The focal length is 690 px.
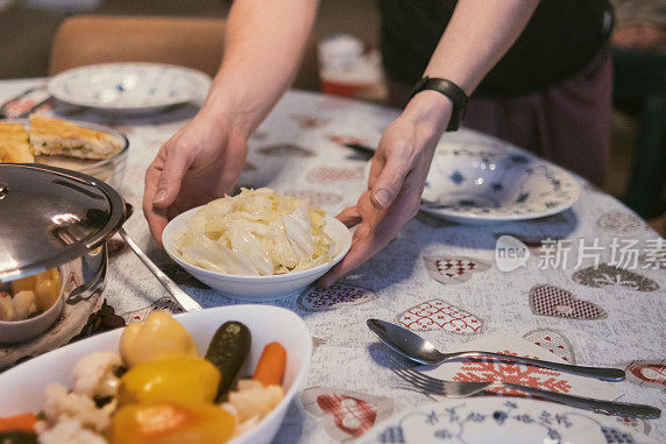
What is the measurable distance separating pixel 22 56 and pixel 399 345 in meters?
2.96

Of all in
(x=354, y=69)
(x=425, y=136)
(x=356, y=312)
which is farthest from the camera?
(x=354, y=69)

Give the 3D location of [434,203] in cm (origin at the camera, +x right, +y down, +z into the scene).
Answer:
(17, -3, 115)

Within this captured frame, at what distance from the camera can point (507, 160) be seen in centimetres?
128

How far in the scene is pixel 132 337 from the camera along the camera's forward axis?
59 cm

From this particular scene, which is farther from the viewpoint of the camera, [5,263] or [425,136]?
[425,136]

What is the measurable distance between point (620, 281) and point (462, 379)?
35cm

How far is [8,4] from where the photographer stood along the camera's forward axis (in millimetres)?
3483

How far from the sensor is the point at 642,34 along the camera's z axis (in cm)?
354

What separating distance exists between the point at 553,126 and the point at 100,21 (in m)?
1.26

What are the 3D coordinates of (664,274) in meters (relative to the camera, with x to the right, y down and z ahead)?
(0.45, 0.07, 0.97)

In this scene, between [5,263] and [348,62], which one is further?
[348,62]

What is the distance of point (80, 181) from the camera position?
2.41ft

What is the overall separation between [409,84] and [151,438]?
1409 mm

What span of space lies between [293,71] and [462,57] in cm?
35

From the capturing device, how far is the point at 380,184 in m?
0.88

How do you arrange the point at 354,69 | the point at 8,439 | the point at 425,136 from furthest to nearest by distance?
1. the point at 354,69
2. the point at 425,136
3. the point at 8,439

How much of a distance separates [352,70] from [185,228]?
2447 millimetres

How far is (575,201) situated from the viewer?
3.63 feet

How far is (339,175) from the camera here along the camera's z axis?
1257mm

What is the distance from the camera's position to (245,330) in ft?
2.05

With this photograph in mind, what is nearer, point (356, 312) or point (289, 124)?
point (356, 312)

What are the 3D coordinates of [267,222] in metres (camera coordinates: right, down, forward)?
(-0.08, 0.00, 0.84)
